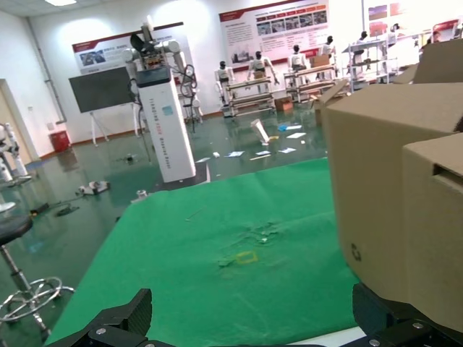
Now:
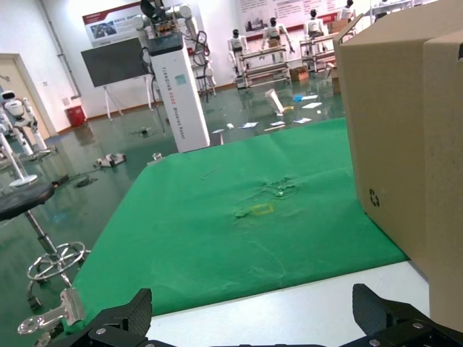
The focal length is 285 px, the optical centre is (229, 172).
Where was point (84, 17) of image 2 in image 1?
[74, 46]
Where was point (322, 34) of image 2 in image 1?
[305, 67]
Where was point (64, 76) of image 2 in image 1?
[50, 101]
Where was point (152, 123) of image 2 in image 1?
[138, 149]
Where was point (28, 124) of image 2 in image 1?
[9, 149]
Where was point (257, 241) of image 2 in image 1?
[240, 294]
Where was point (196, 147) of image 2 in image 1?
[181, 178]
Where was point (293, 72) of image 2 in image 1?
[278, 102]
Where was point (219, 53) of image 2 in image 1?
[206, 82]
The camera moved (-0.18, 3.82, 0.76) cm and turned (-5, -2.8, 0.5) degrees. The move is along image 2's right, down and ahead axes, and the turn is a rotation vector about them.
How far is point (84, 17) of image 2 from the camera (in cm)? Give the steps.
Same point in image 1: (74, 46)
Lens distortion: small
Corrected for the turn = (74, 46) rotated by (5, 2.8, -0.5) degrees = (84, 20)
Parallax in y = 20 - 17 = 3 px, too small to triangulate
Depth by eye ~ 453.5 cm
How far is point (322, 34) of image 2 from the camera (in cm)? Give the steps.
Same point in image 1: (305, 67)
Lens distortion: small
Corrected for the turn = (305, 67) rotated by (5, 2.8, -0.5) degrees = (322, 35)
Parallax in y = 35 - 34 = 1 px, too small to triangulate
Depth by eye ~ 488.3 cm
